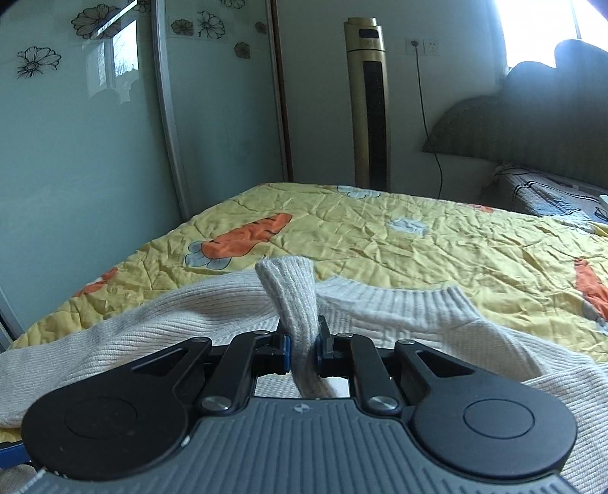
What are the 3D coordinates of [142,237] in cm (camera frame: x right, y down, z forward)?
(-50.5, -5.2, 81.3)

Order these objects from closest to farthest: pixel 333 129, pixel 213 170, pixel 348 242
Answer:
1. pixel 348 242
2. pixel 213 170
3. pixel 333 129

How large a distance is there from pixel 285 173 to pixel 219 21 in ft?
3.015

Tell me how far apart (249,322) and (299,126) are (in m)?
1.395

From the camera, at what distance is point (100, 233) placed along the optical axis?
66.8cm

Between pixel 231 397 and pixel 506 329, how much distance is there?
11.06 inches

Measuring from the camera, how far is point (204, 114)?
36.41 inches

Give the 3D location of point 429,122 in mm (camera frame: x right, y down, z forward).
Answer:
(610, -610, 1119)

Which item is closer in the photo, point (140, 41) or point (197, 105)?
point (140, 41)

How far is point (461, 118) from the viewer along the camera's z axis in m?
1.051

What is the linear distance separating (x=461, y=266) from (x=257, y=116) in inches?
46.99

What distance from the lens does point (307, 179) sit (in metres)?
1.575

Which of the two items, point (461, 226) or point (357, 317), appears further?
point (461, 226)

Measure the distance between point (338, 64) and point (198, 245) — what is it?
1.252 m

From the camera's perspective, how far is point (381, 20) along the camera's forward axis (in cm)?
97.9

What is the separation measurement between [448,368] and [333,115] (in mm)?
1473

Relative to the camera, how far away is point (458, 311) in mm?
247

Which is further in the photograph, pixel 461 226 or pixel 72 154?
pixel 72 154

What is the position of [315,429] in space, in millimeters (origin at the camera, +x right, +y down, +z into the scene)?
(3, 35, 49)

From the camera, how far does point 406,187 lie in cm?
129.1

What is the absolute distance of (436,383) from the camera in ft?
0.197

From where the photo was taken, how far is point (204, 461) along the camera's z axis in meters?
0.038

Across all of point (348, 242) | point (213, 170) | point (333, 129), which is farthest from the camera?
point (333, 129)
